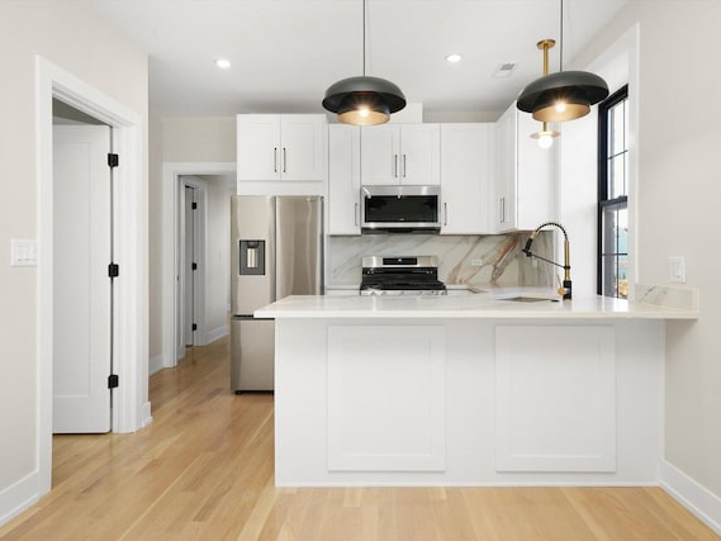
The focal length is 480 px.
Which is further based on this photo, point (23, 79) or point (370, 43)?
point (370, 43)

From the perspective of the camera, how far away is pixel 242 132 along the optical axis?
13.7 feet

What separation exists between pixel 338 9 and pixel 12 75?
65.7 inches

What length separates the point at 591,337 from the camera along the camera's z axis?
7.39 ft

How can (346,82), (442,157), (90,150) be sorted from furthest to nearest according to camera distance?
(442,157) → (90,150) → (346,82)

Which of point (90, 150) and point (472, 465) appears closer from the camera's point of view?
point (472, 465)

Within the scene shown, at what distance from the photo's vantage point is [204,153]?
4.90 meters

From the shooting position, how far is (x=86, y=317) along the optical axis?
3.08m

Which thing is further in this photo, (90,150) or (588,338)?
(90,150)

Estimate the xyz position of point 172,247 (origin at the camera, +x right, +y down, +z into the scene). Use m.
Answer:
(-1.94, -0.24, 5.00)

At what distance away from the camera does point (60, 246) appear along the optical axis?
3063 millimetres

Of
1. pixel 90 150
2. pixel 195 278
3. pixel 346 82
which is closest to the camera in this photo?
pixel 346 82

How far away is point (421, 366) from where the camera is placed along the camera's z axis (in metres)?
2.29

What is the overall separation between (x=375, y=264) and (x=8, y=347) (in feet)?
10.0

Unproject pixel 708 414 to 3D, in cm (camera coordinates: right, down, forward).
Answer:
(147, 61, 197)

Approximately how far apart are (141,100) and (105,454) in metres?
2.27

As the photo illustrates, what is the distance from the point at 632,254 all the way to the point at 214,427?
278 centimetres

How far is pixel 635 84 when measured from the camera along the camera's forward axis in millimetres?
2485

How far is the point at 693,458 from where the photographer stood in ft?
6.73

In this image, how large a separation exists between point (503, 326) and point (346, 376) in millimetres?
794

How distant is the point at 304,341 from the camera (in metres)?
2.30

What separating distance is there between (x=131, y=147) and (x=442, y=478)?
2725 millimetres

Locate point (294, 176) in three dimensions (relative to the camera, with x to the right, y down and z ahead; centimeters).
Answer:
(-57, -82, 419)
